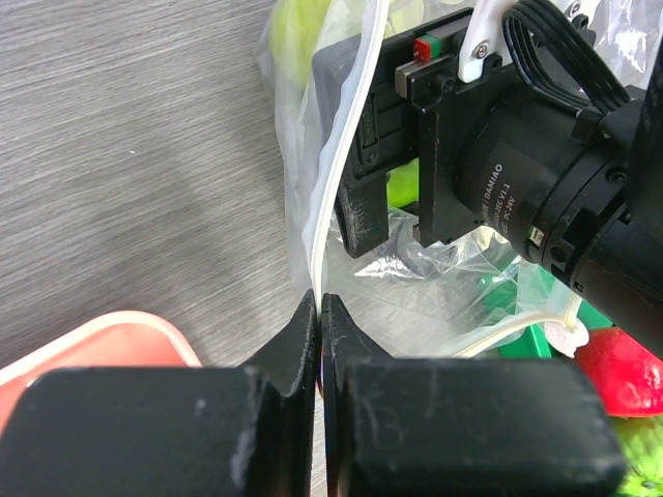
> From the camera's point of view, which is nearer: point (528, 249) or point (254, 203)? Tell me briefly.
Going with point (528, 249).
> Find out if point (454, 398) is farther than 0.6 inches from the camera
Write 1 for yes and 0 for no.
1
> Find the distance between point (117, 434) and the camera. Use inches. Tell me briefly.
Somewhere near 1.2 inches.
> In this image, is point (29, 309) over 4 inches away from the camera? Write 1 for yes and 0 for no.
1
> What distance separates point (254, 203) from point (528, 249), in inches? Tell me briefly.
Just about 7.4 inches.
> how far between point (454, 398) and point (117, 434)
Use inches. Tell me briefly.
About 1.0 inches apart.
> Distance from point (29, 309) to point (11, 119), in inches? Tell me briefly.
About 4.4 inches, straight-line.
